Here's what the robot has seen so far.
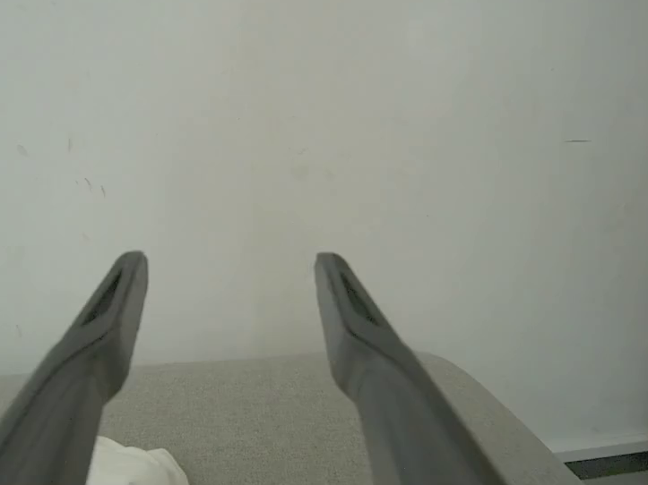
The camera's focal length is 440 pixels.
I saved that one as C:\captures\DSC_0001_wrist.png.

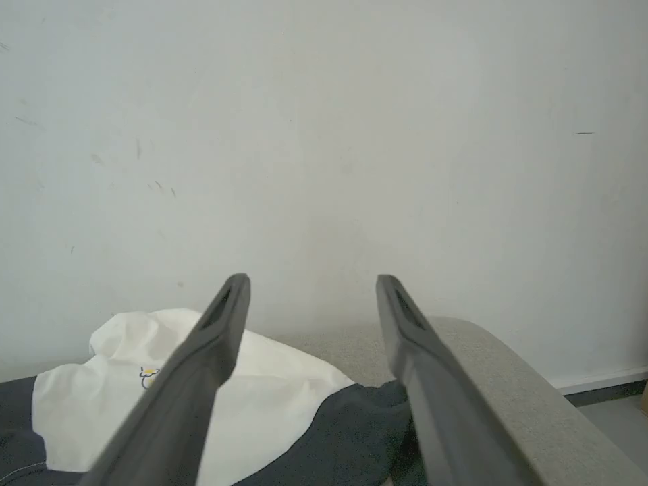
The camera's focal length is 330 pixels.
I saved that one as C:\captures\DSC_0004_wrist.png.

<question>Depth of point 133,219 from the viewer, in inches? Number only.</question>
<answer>19.7</answer>
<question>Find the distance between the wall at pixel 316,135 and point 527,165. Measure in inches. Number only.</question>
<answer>13.0</answer>
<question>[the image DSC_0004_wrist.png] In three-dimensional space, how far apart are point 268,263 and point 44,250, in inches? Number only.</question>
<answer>13.9</answer>
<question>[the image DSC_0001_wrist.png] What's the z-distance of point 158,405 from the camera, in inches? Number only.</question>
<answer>16.4</answer>
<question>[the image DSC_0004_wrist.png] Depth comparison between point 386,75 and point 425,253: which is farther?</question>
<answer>point 425,253</answer>
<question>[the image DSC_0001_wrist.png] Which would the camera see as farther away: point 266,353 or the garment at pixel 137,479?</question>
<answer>point 266,353</answer>
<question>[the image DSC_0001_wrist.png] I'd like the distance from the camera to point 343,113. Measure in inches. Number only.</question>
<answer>22.4</answer>
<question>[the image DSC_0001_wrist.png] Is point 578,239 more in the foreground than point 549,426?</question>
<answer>Yes</answer>
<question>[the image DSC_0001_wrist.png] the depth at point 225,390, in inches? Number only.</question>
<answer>17.9</answer>
